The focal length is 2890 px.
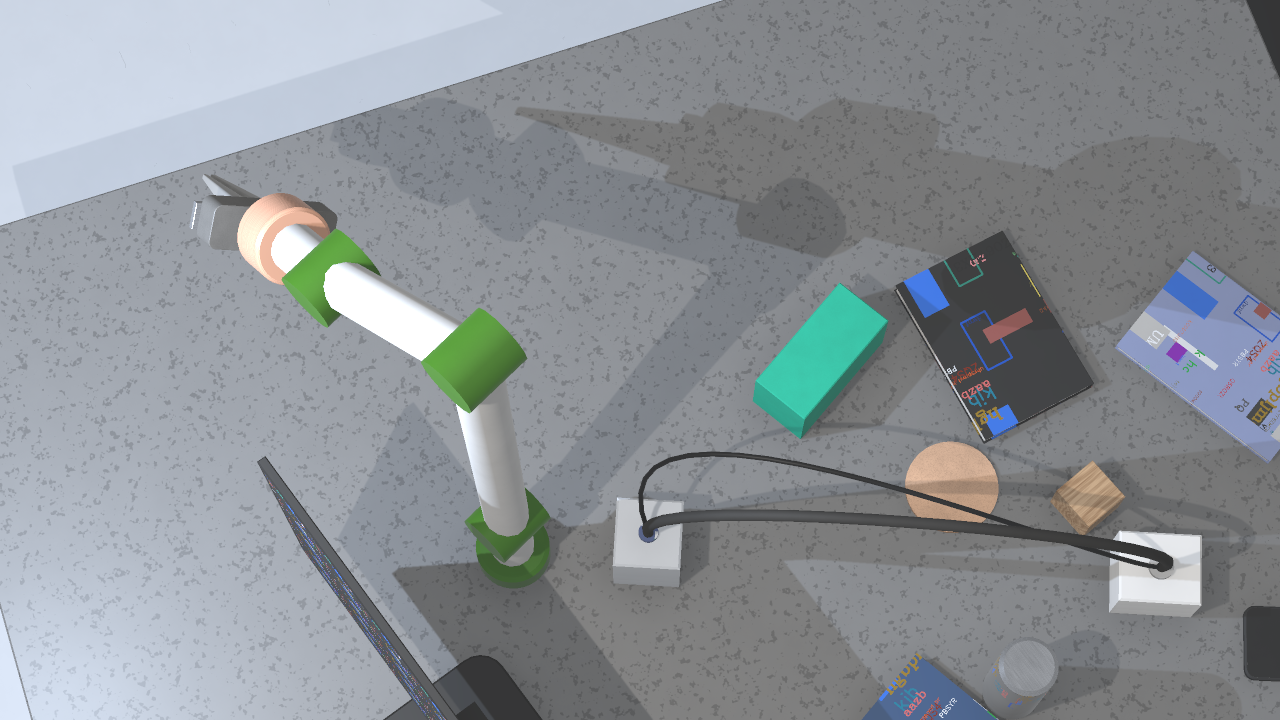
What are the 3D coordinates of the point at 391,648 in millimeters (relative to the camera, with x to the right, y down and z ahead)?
(-194, 225, 2255)

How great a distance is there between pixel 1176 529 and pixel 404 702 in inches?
29.09

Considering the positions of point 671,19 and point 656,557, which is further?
point 671,19

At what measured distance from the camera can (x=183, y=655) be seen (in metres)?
2.676

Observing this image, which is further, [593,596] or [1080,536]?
[593,596]

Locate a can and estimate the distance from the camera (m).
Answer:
(1020, 678), 2.535 m

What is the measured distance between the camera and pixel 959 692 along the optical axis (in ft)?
8.691

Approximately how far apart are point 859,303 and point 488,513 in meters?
0.439

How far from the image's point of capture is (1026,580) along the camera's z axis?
269.6cm

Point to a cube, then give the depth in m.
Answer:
[1087,498], 2.671 m

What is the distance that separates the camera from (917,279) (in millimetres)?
2762

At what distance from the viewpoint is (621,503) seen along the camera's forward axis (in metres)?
2.633

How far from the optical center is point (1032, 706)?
260.0 cm

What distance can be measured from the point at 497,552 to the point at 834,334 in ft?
1.270

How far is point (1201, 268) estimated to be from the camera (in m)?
2.771

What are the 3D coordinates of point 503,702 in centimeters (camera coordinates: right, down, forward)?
(-12.5, 31.5, 265.4)

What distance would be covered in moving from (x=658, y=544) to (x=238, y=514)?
0.405 m

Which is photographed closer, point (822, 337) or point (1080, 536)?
point (1080, 536)

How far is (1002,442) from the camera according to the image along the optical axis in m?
2.733
